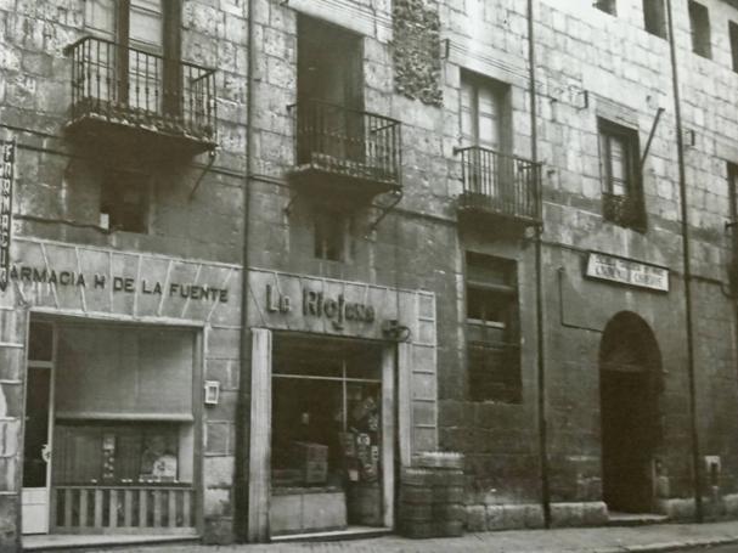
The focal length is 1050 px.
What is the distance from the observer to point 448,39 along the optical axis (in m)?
17.4

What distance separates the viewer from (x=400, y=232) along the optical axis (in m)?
16.4

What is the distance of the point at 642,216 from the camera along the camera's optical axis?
20841mm

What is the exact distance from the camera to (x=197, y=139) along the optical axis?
13.2 meters

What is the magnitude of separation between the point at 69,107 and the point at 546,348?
30.6 ft

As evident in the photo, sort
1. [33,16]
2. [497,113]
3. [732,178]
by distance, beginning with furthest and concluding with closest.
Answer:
[732,178]
[497,113]
[33,16]

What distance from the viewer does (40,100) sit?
496 inches

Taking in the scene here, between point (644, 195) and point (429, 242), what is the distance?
6151 mm

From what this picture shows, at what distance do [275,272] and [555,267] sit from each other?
6133 mm

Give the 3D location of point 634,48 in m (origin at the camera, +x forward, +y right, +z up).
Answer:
(21.23, 5.37, 4.63)

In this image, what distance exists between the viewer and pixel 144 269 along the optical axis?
13.3 meters

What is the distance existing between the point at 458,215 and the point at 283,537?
603cm

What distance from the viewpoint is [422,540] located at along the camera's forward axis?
15.0 meters

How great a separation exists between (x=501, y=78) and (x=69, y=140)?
27.4 ft

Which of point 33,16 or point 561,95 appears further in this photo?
point 561,95

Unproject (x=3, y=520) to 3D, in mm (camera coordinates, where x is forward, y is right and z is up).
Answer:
(11624, -4049, -2704)

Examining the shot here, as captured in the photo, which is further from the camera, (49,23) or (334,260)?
(334,260)

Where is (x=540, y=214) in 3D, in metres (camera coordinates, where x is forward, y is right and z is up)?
(18.52, 3.03, 1.09)

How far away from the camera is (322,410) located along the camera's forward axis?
50.8 ft

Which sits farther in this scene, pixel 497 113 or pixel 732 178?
pixel 732 178

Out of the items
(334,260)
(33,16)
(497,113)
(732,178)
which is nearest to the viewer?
(33,16)

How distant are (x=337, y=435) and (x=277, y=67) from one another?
18.0 feet

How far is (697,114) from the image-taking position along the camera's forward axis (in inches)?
891
